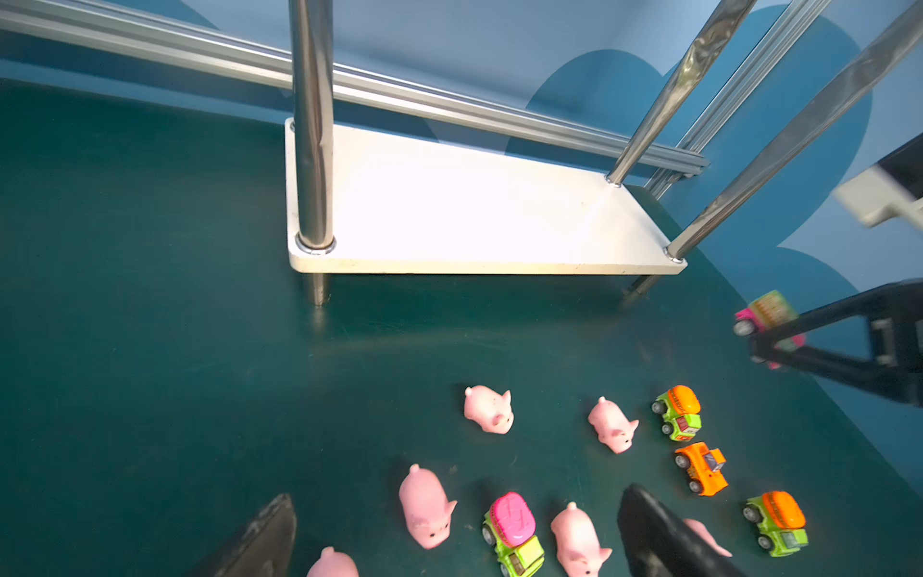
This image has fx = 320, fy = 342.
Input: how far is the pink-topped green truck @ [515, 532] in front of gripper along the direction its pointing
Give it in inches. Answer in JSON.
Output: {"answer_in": 2.9}
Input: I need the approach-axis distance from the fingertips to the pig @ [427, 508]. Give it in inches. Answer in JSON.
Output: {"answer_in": 3.2}
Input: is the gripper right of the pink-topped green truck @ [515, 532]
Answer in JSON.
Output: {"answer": false}
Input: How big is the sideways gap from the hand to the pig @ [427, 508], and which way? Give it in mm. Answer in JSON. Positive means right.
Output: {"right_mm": -17}
